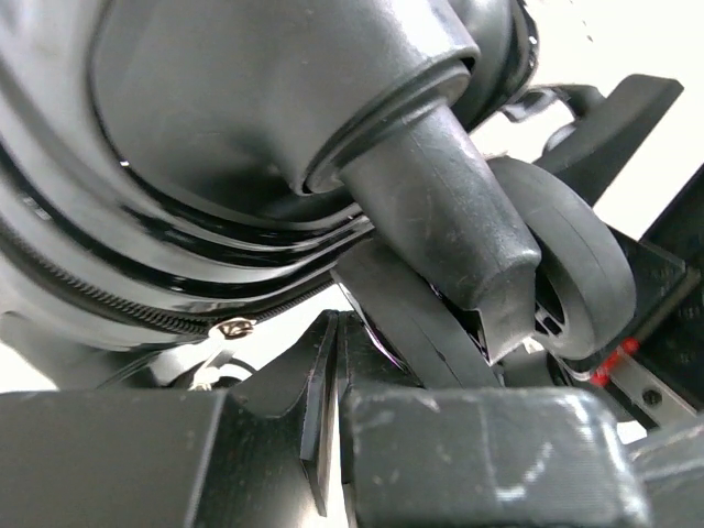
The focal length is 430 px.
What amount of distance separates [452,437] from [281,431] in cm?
1.9

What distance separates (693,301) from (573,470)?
15.0cm

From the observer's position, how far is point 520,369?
40.8 centimetres

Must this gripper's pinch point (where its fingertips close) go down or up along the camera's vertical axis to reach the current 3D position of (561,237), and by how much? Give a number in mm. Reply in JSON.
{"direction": "up", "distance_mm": 24}

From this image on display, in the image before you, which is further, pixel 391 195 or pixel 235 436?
pixel 391 195

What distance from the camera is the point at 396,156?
3.35 inches

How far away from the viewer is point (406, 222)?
8.8 cm

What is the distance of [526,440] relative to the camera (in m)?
0.03

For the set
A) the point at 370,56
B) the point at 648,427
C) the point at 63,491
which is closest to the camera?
the point at 63,491

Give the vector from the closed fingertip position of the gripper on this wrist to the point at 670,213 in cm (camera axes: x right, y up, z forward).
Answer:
(12.2, 3.6, 0.3)

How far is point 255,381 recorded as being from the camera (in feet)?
0.28

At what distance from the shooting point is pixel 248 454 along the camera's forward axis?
41 millimetres

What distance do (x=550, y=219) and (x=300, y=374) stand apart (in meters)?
0.07

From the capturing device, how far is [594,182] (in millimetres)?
145

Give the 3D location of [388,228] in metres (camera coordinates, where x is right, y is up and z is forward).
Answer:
(0.008, 0.009, 0.091)

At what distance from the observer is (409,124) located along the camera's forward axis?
83 millimetres

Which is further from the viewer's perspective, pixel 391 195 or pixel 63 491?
pixel 391 195

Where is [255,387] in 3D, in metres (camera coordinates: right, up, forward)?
(-0.017, -0.022, 0.080)

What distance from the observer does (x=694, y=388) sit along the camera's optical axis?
0.445ft

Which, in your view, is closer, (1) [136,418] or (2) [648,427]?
(1) [136,418]

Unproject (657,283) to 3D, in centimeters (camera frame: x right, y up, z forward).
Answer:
(10.7, -0.5, 14.6)

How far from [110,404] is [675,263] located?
171mm

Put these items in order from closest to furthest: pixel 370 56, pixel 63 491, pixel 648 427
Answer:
pixel 63 491 → pixel 370 56 → pixel 648 427

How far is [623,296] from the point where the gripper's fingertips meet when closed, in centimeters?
8.7

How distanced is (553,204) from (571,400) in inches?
3.02

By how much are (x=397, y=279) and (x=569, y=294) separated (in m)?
0.04
